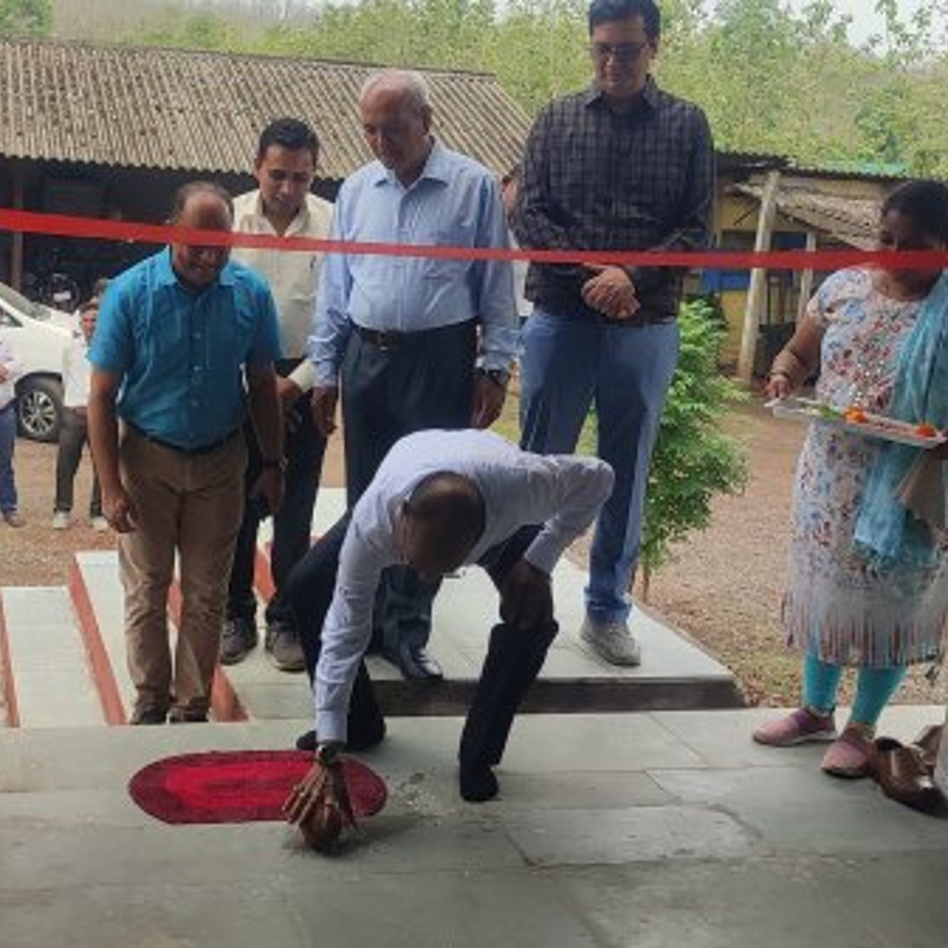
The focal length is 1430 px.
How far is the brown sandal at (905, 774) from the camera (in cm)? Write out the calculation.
Edges: (905, 743), (906, 806)
True size: about 15.8 cm
Size in the image = sqrt((906 - 905)^2 + (806 - 743)^2) = 63 px
Distance = focal length * true size / size in the image = 1430 * 15.8 / 63 = 358.6 cm
